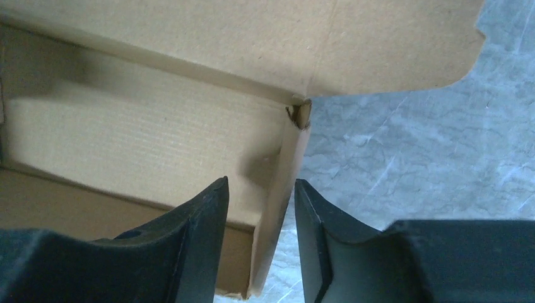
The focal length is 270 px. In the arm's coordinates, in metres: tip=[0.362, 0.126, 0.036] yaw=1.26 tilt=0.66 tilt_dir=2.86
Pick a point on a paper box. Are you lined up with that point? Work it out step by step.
Paper box: at (156, 103)
Going straight down, the gripper lands at: (264, 173)
Offset right in the image ≈ -0.063 m
Offset up in the image ≈ 0.043 m
Image right, in the arm's axes = (cos(yaw), sin(yaw)) = (cos(1.26), sin(1.26)) = (0.306, 0.952)
Image up, in the arm's axes = (-sin(yaw), cos(yaw)) = (-0.952, 0.306)
Move = offset right × image right + offset up × image up = -0.063 × (0.306, 0.952) + 0.043 × (-0.952, 0.306) = (-0.060, -0.047) m
New position = tip + move = (0.362, 0.126) + (-0.060, -0.047) = (0.302, 0.079) m
Distance to move = √((-0.060)² + (-0.047)²) = 0.076 m
Lined up (within 0.02 m)? 0.076 ≥ 0.02, so no
